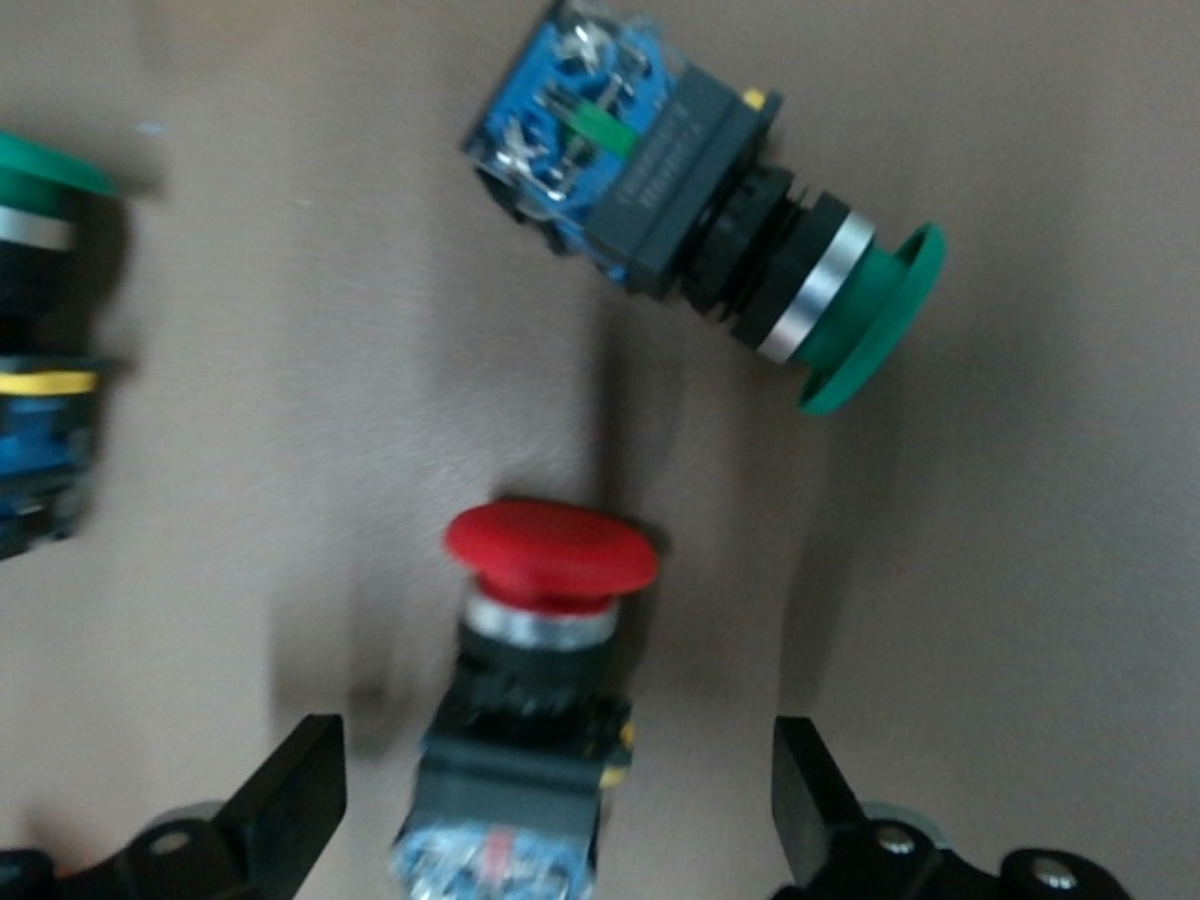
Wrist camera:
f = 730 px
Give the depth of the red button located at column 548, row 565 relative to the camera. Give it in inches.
4.7 in
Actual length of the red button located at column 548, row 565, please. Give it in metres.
0.036 m
